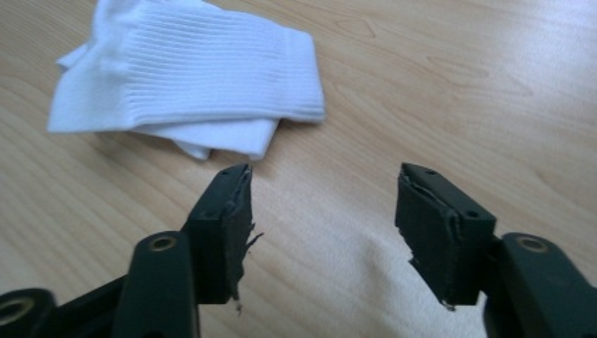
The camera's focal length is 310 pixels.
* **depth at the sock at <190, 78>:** 17.3 cm
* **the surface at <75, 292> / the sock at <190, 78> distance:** 12.3 cm
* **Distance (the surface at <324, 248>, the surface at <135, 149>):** 12.5 cm
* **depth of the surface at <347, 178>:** 16.0 cm
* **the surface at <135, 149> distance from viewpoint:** 18.1 cm
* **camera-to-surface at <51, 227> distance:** 16.3 cm
